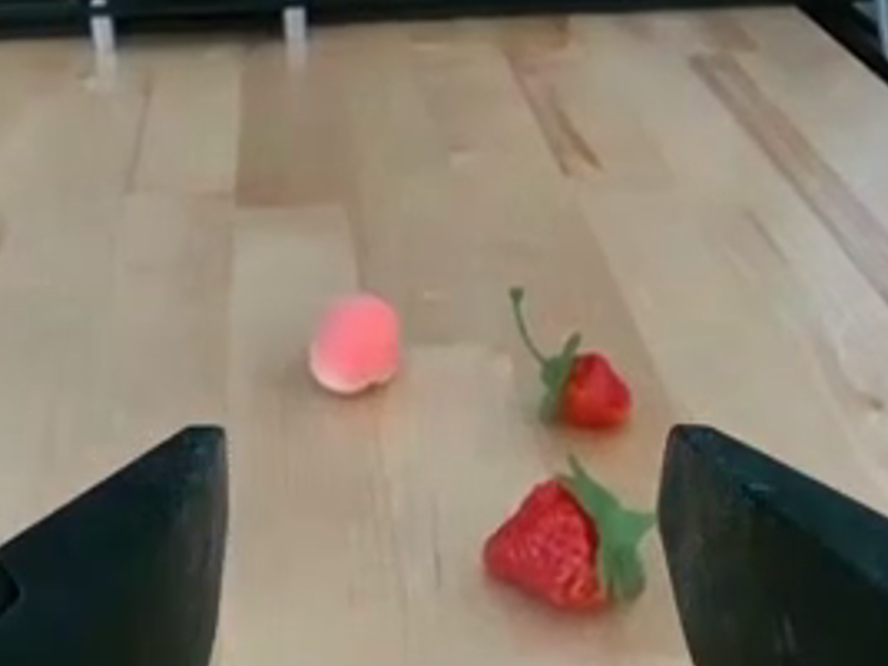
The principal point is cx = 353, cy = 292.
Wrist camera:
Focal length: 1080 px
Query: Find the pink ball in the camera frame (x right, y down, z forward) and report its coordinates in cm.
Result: 0.2, 1.6, 34.0
